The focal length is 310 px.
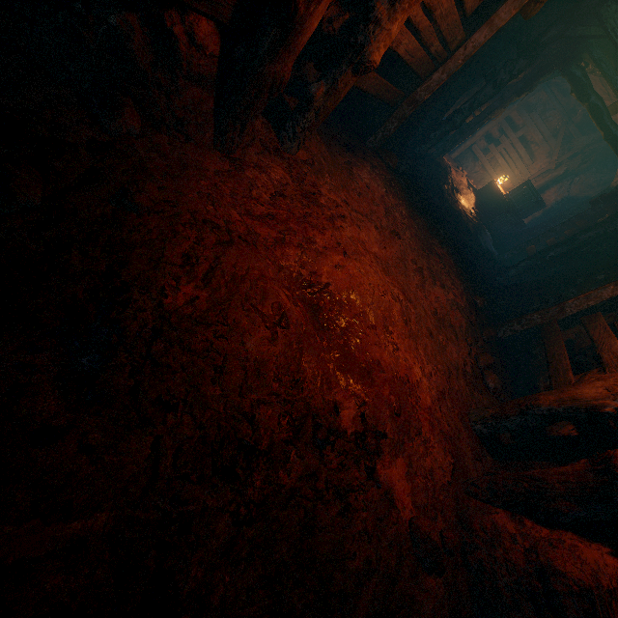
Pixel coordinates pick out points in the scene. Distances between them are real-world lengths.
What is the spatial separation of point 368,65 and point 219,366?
3.12 m

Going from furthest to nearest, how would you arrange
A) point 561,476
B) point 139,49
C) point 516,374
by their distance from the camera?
point 516,374, point 561,476, point 139,49

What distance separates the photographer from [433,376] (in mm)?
3764

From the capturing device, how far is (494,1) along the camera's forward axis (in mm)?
4953

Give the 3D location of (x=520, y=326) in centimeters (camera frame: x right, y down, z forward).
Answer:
(373, 31, 543)

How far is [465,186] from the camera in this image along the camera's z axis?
1264 cm

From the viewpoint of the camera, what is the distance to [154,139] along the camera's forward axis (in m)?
2.32

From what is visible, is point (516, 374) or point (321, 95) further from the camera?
point (516, 374)

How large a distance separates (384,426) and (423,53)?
16.2 ft

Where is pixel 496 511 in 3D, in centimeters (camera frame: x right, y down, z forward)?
(157, 169, 258)

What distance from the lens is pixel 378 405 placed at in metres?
2.51

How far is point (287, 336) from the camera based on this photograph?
220 cm

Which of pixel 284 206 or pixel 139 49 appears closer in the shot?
pixel 139 49

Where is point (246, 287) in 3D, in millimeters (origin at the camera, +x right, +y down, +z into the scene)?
(-428, -149, 2123)

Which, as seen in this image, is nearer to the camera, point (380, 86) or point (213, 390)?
point (213, 390)

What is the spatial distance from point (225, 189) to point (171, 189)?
0.60 m

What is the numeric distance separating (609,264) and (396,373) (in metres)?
6.22

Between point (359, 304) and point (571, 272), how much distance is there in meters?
6.23

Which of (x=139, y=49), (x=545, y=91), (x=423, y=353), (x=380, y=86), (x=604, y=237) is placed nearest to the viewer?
(x=139, y=49)

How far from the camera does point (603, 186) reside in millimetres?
12922

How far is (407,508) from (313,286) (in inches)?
75.4

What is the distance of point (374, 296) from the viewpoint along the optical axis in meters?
3.21

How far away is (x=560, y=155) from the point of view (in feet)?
43.4
